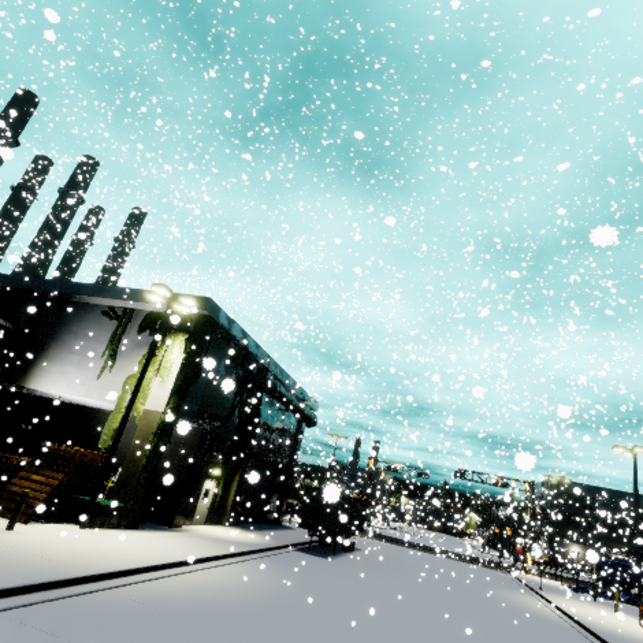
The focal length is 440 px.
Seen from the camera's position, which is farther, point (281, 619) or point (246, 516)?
point (246, 516)

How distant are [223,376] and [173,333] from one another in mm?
5261

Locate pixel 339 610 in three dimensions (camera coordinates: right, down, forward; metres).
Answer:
(0.62, 9.42, 14.18)

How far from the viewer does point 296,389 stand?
3469cm

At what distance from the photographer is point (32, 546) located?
1287 centimetres

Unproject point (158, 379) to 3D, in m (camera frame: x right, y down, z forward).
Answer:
(-7.66, 2.82, 21.06)

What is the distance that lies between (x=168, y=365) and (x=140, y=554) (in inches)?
333

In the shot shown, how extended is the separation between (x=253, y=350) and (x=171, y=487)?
8.58 m

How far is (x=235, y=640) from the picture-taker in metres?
9.69

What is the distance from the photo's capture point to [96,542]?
15203 millimetres

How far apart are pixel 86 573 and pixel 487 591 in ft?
79.7

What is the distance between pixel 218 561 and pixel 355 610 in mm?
5873

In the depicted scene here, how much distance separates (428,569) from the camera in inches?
1220

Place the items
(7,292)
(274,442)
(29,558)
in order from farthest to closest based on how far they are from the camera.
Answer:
(274,442) > (7,292) > (29,558)

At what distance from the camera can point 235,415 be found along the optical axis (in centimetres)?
2810

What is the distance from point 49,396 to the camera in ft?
85.4

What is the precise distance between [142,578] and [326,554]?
1674cm

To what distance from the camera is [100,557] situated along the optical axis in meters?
13.3

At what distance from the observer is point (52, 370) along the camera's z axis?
921 inches

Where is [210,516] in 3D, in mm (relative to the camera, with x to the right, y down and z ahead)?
(-6575, 11690, 26436)

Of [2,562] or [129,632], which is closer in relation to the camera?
[129,632]

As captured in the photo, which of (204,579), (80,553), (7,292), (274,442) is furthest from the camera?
(274,442)

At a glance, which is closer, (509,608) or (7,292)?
(509,608)
